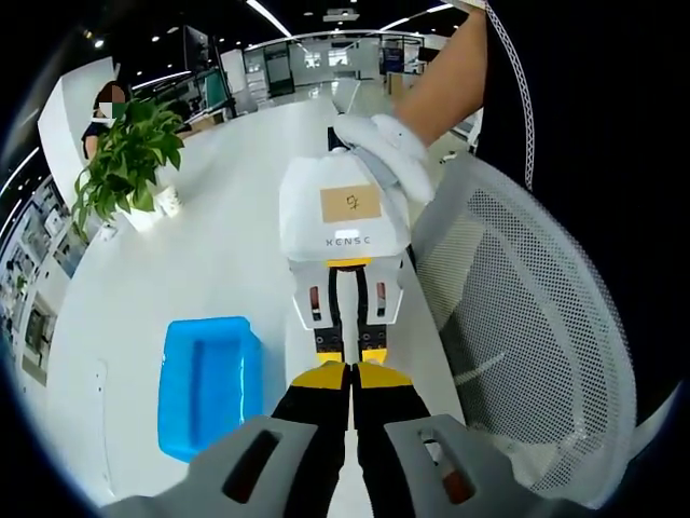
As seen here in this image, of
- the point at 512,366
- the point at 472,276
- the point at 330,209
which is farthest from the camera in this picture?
the point at 472,276

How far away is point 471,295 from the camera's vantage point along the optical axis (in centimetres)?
25.2

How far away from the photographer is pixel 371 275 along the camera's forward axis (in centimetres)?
17.2

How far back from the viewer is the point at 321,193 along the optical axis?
11.6 centimetres

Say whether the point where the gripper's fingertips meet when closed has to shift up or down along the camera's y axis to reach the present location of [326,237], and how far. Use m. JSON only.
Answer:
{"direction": "up", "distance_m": 0.070}

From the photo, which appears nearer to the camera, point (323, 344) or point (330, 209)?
point (330, 209)

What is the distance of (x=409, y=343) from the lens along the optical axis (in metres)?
0.24

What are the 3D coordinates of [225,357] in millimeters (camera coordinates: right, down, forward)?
(-152, 120, 233)

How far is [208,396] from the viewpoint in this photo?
0.650 ft

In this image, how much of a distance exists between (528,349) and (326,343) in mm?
199

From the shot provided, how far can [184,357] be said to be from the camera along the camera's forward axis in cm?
21.4

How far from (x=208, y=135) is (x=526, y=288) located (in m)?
1.53

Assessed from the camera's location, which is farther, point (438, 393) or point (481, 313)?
point (481, 313)

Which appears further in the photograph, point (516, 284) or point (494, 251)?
point (494, 251)

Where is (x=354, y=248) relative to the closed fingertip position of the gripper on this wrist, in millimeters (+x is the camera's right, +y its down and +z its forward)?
(-1, -64, 2)

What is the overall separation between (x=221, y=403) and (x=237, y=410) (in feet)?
0.08

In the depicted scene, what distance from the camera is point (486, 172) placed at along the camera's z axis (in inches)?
8.36

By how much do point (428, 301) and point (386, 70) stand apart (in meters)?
5.54

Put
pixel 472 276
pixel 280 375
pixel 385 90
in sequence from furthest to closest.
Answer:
pixel 385 90, pixel 472 276, pixel 280 375

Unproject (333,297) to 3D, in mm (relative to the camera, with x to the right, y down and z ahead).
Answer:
(-13, 30, 181)

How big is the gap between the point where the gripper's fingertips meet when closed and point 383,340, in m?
0.07

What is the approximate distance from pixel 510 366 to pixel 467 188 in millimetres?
215

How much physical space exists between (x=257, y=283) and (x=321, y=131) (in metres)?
0.65

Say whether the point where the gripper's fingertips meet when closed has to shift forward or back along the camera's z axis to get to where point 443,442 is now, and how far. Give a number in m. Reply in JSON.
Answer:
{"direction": "back", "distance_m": 0.073}

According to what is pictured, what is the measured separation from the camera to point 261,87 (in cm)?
402.3

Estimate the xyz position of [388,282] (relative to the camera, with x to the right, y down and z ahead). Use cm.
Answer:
(3.0, 1.7, 17.3)

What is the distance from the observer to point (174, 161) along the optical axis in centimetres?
41.5
